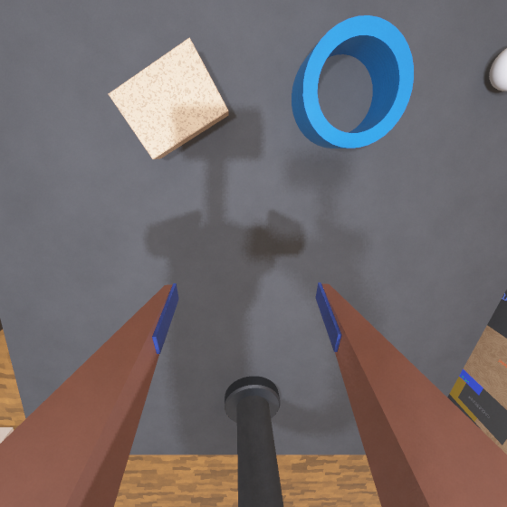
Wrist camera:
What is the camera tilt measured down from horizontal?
about 68°
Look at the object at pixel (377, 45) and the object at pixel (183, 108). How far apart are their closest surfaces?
about 6.8 cm
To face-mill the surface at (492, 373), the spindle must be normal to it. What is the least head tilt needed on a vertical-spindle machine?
about 90°
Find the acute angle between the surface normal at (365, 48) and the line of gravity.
about 90°
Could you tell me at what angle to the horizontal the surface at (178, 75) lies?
about 0°
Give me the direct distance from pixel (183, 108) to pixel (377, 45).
about 18.4 cm
